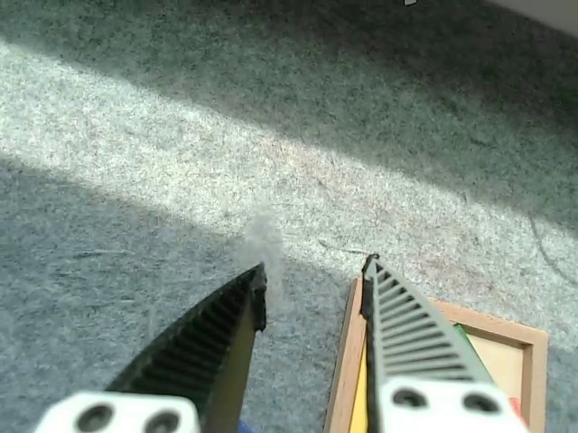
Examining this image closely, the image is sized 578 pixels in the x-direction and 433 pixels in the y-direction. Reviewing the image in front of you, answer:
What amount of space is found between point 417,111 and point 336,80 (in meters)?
0.06

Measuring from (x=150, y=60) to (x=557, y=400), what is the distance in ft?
1.03

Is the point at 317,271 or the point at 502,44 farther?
the point at 502,44

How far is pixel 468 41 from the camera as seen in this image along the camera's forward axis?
0.31 m

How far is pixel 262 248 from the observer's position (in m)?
0.23

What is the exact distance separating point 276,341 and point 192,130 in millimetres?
128

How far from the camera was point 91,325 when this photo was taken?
19.6 cm

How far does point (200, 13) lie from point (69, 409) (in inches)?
9.91

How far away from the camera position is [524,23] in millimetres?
330

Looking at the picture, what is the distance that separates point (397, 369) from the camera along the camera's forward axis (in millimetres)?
87

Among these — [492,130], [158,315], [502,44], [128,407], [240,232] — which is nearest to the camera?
[128,407]

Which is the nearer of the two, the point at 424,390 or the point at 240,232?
the point at 424,390

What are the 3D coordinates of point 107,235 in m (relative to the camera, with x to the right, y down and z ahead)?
(-0.093, 0.010, 0.209)

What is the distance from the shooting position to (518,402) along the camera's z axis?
0.751 feet

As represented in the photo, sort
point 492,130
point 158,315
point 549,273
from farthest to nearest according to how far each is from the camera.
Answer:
point 492,130 → point 549,273 → point 158,315

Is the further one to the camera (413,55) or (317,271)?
(413,55)

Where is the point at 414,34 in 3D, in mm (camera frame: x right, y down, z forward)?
(91, -133, 299)

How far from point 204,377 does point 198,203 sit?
0.477ft

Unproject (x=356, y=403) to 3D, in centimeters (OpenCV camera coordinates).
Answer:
(3.3, 9.3, 20.3)

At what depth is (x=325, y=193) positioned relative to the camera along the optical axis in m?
0.24

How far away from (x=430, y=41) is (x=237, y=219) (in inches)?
7.85

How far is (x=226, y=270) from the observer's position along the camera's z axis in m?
0.22

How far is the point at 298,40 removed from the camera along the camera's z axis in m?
0.27
